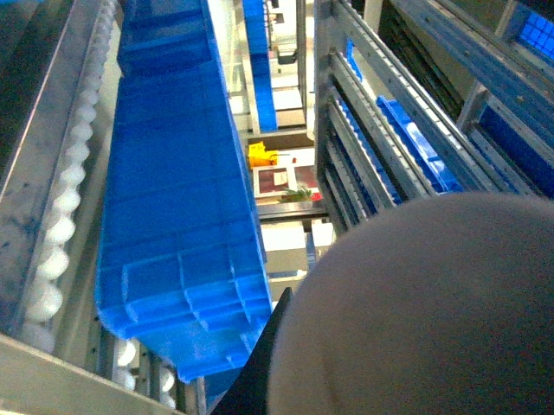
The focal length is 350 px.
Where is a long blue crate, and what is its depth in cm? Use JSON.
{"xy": [183, 217], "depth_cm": 37.3}
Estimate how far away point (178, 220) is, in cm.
37.0
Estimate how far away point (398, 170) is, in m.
0.852
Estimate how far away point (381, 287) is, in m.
0.071
